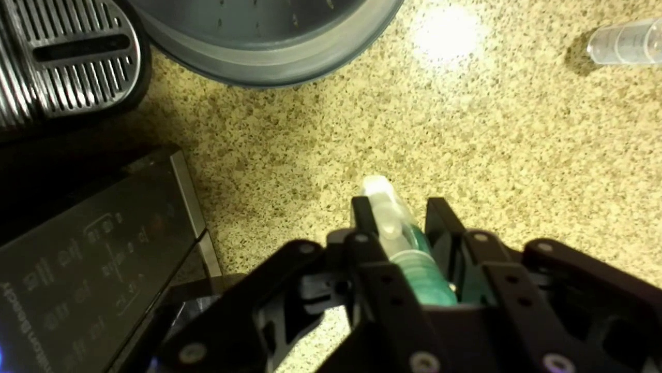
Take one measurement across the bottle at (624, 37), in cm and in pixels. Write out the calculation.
Real span ≈ 3.2 cm
Edge pixels: (624, 23), (624, 63)
Apparent span = 63 - 23 = 40 px
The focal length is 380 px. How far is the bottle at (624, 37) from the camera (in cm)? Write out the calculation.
Distance from the camera = focal length · real span / apparent span = 380 · 3.2 / 40 = 30.4 cm
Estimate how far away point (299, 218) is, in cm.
36.5
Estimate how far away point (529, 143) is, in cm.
36.0
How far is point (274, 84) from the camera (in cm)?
32.4
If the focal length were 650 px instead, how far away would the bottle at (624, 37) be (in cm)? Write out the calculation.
Distance from the camera = focal length · real span / apparent span = 650 · 3.2 / 40 = 52.0 cm
